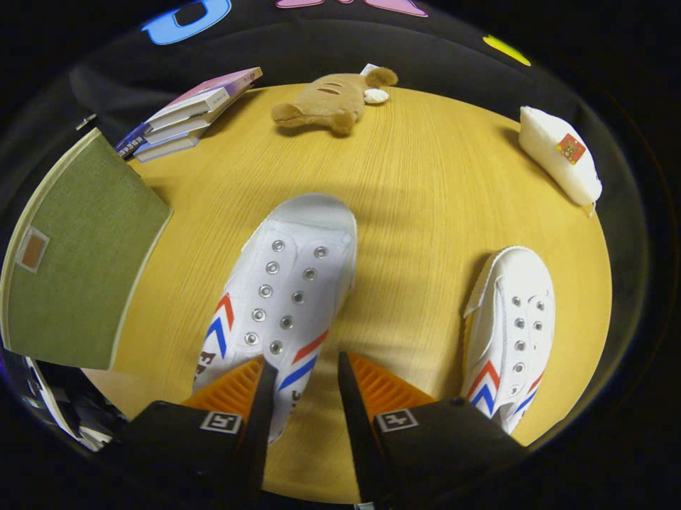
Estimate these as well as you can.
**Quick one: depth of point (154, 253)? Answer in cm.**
22.0 cm

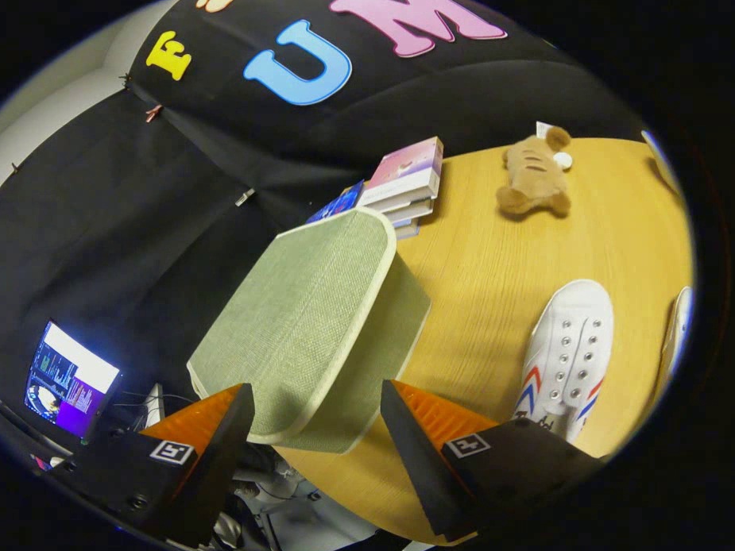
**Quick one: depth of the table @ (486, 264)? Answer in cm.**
34.2 cm

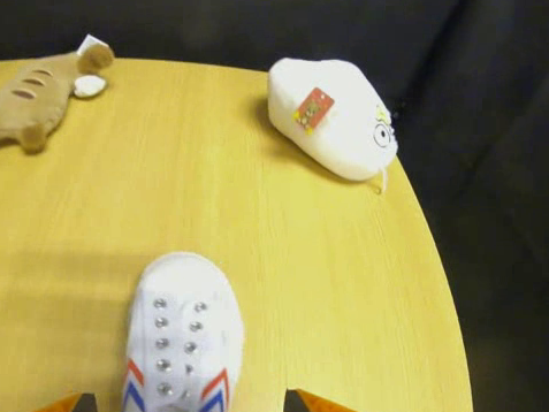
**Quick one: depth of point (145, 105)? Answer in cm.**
51.8 cm

